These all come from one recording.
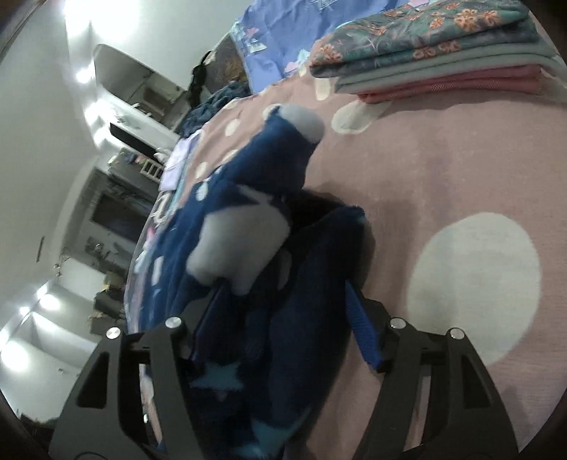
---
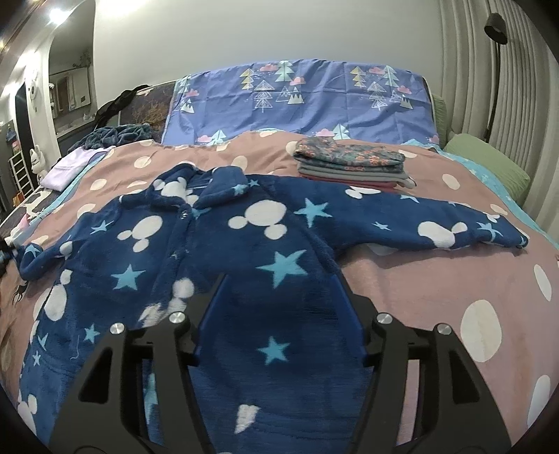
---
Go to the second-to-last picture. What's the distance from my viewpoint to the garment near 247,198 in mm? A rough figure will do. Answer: 97 mm
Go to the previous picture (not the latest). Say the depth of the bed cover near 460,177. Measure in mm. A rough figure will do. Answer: 85 mm
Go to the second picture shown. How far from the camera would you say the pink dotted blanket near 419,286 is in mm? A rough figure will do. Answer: 194 mm
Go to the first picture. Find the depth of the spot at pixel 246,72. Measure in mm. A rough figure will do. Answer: 889 mm
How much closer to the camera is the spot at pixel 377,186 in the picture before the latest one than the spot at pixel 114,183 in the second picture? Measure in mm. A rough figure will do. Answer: 426 mm
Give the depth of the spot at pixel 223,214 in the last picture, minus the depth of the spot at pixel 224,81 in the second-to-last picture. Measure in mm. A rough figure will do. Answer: -759 mm
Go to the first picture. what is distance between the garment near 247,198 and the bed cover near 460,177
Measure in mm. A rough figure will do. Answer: 111 mm
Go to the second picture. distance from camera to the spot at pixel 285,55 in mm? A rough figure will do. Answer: 947 mm
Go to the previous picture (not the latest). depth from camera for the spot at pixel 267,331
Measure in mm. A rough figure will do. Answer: 99 mm
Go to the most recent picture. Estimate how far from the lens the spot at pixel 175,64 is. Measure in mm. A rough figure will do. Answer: 990 mm
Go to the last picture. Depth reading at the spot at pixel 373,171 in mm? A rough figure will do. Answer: 365 mm
